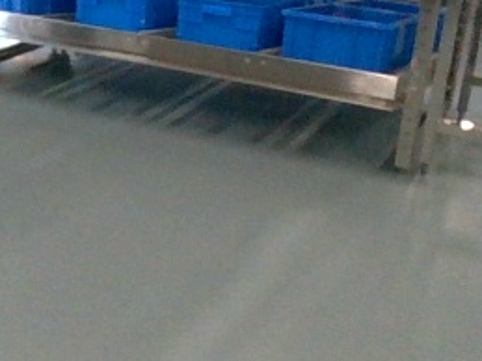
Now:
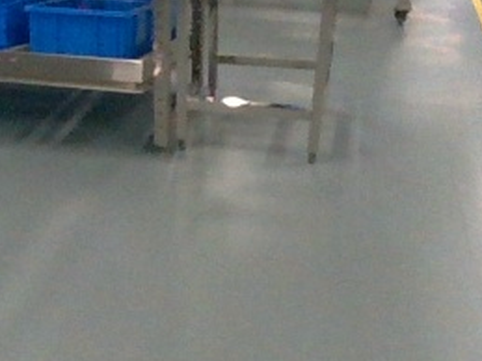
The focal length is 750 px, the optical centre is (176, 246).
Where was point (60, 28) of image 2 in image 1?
[315, 35]
